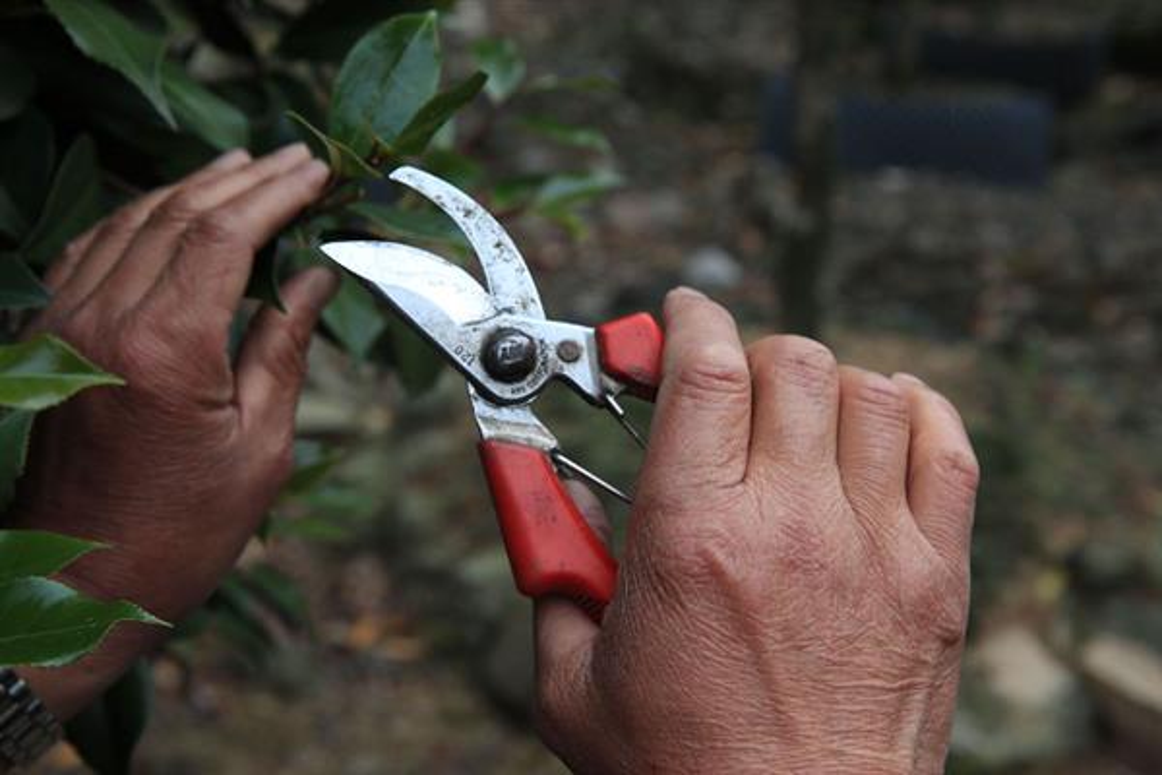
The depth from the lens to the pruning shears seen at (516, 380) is 66.0 cm.
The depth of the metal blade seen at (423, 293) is 64.6 cm.
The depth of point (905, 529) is 61.2 cm.
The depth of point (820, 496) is 60.5 cm.
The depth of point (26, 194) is 68.5 cm.
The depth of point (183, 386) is 64.1 cm.
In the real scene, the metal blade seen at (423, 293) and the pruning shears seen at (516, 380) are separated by 3.9 cm, point to point.
